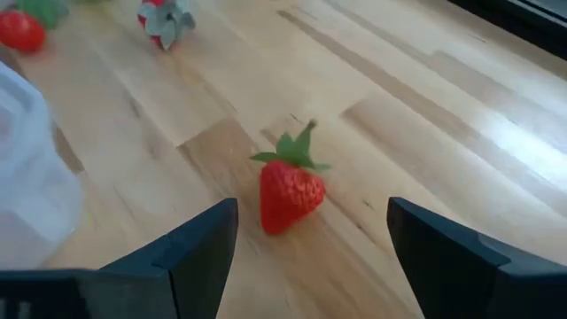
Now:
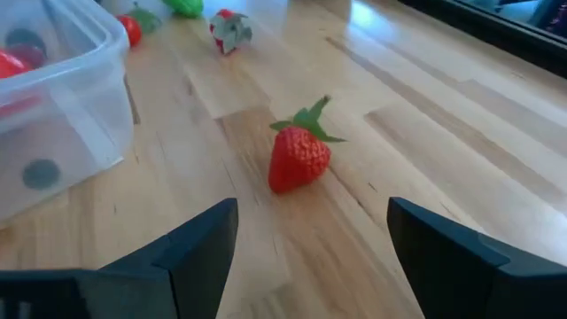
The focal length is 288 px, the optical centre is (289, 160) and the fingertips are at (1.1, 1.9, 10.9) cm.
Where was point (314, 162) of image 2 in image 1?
[312, 203]
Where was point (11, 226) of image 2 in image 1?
out of view
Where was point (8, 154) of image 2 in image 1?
out of view
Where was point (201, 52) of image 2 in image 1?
[132, 48]
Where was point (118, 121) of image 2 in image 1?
[62, 191]
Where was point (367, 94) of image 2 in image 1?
[338, 86]
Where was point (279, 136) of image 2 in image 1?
[266, 174]
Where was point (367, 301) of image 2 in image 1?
out of view
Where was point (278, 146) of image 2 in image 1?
[268, 188]
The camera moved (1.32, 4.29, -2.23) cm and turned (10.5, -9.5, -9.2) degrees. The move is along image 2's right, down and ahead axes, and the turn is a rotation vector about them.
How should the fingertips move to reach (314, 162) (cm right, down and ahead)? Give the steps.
Match in image 1: (312, 203)
Lens distortion: small
Corrected for the turn = (312, 203) rotated by (-10.5, 9.5, 9.2) degrees = (351, 268)
Parallax in y = 268 − 162 = 106 px
Pixels from centre = 268 − 160 = 108 px
Depth = (focal length × move down − pixels from centre × move ahead) ÷ parallax = (288 × 4.29 − 108 × (-2.23)) ÷ 106 = (1235.52 − (-240.84)) ÷ 106 = 1476.36 ÷ 106 = 13.9 cm
Right of the camera = (x − centre x) × depth ÷ focal length = (314 − 289) × 13.9 ÷ 288 = 1.2 cm
Down from the camera = (y − centre y) × depth ÷ focal length = (162 − 160) × 13.9 ÷ 288 = 0.1 cm
Offset = (right, down, depth) − fingertips = (1.2, 0.1, 13.9) − (1.1, 1.9, 10.9) = (0.1, -1.8, 3.0) cm
Between the fingers? no
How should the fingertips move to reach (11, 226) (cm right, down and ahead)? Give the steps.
Match in image 1: out of view, so can't triangulate
Depth by eye ≈ 13.6 cm
Right of the camera ≈ -13.3 cm
Down from the camera ≈ 3.1 cm
Offset = (right, down, depth) − fingertips = (-13.3, 3.1, 13.6) − (1.1, 1.9, 10.9) = (-14.4, 1.2, 2.7) cm
Between the fingers? no
